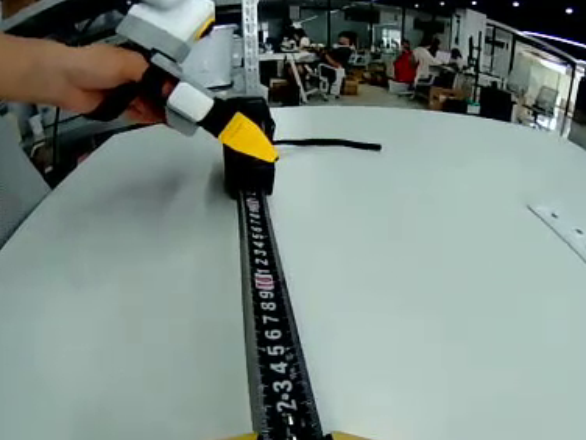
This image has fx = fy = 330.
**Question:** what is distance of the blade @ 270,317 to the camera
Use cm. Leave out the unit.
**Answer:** 15.8

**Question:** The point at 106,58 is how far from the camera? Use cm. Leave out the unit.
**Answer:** 21.5

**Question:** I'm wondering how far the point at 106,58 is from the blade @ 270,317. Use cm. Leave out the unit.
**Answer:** 23.9

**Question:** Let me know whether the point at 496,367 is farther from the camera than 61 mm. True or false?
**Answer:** true

